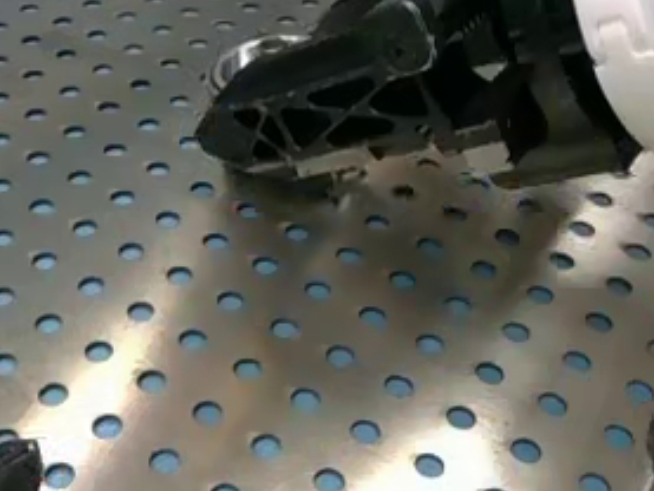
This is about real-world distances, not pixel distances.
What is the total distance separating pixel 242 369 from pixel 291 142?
0.174 ft

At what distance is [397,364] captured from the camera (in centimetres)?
21.6

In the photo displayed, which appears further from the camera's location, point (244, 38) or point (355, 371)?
point (244, 38)

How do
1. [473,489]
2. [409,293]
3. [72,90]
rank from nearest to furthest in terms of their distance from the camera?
[473,489]
[409,293]
[72,90]

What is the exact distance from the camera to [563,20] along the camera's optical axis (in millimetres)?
170

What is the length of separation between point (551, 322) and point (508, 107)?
0.238 feet

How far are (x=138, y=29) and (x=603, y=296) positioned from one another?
0.569ft

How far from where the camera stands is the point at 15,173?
0.26m

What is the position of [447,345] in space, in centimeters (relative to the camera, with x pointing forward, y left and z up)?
(22.1, -2.8, -2.4)

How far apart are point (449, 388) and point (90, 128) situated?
0.433 feet

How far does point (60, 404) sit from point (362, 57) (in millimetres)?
98

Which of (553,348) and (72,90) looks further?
(72,90)

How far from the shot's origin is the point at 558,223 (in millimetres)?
255

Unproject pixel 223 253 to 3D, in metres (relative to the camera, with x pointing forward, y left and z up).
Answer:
(0.237, 0.027, -0.002)

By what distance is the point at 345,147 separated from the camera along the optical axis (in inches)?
8.08

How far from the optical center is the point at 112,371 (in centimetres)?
20.8

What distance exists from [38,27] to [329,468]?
191 mm

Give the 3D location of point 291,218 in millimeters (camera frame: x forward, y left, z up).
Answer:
(248, 10, 7)

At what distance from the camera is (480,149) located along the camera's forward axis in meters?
0.18

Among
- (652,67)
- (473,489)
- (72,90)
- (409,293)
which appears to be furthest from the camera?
(72,90)

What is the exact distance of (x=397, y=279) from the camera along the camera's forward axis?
0.24 m

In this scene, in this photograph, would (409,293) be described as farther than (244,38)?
No

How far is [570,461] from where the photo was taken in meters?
0.20
